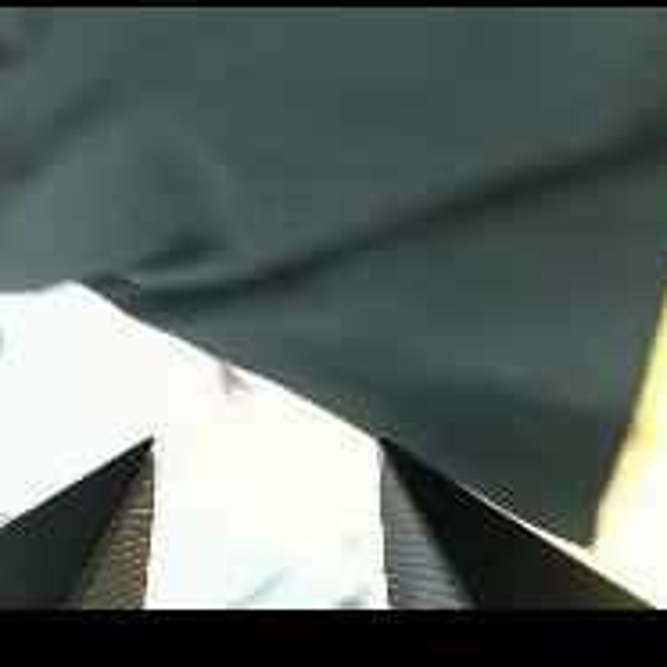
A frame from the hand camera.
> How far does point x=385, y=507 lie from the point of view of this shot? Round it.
Estimated at 7 in.
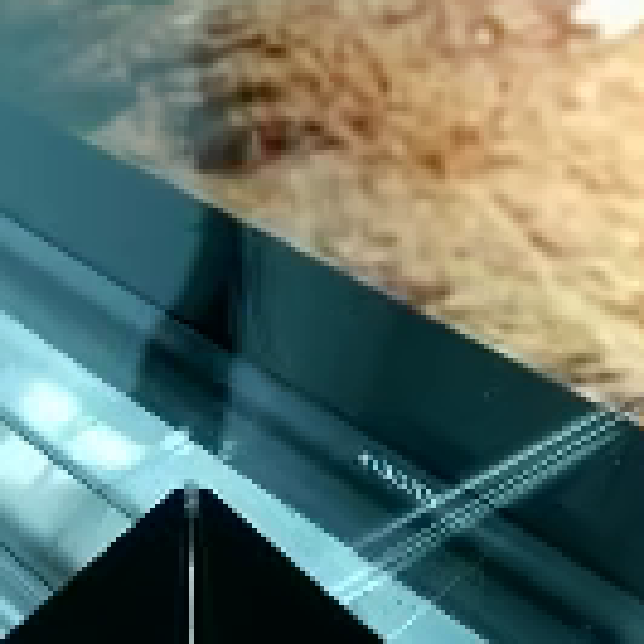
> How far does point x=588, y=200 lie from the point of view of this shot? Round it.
Estimated at 12 in.
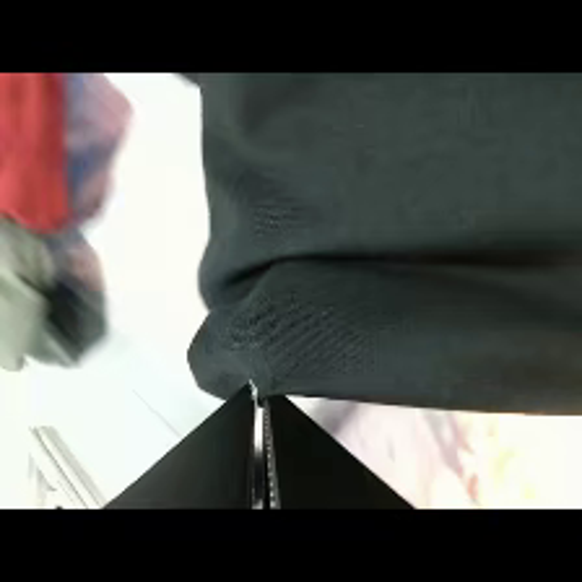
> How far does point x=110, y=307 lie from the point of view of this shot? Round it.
Estimated at 25 in.
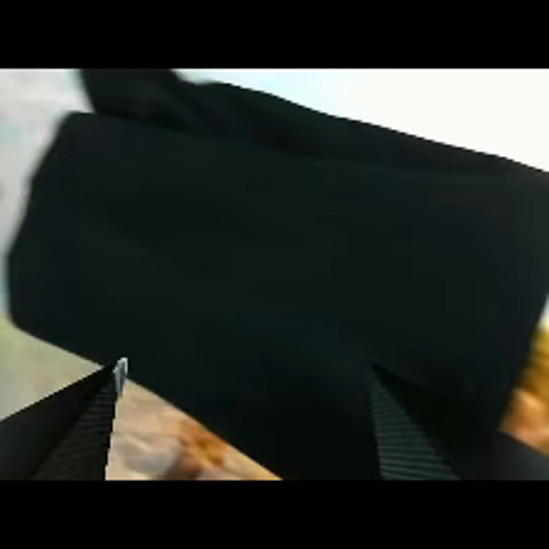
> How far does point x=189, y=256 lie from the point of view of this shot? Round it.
Estimated at 14 in.
